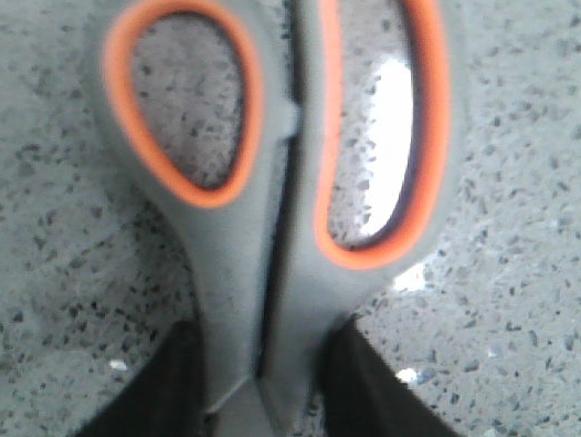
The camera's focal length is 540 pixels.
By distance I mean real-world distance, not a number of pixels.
the spot at (176, 118) distance from the spot at (556, 47) ... 0.086m
the spot at (103, 226) z distance from camera ... 0.123m
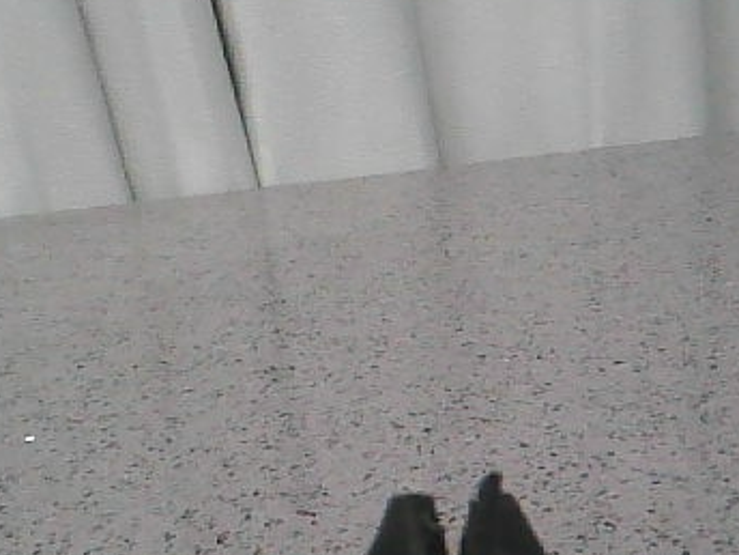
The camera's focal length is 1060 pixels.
the spot at (725, 360) distance from the spot at (671, 78) ... 0.283m
the spot at (129, 495) z distance from camera ... 0.326m
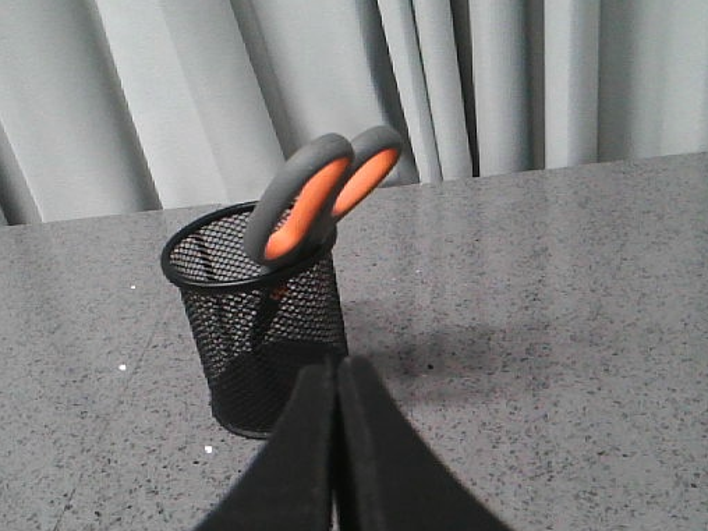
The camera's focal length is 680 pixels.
the spot at (325, 519) distance from the spot at (636, 361) ... 0.333m
the spot at (556, 516) z distance from camera ... 0.293m
